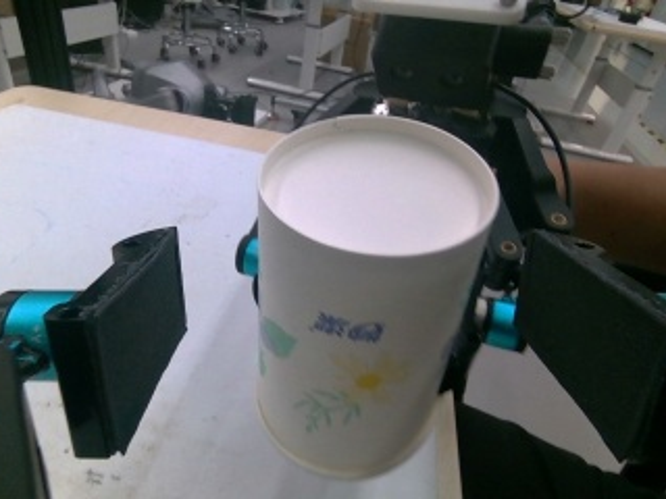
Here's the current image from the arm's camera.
Between the point at (252, 441) and the point at (338, 138), the one lying at greater depth is the point at (252, 441).
Looking at the point at (65, 362) and the point at (502, 246), what sits nearer the lens is the point at (65, 362).
The point at (635, 248) is at a depth of 30.3cm.
In camera coordinates, the point at (194, 456) has a depth of 22.2cm.
The point at (73, 375) lies at roughly 6.7cm from the camera.
The segment joining the point at (635, 248) and the point at (194, 456) has a length of 29.7cm.
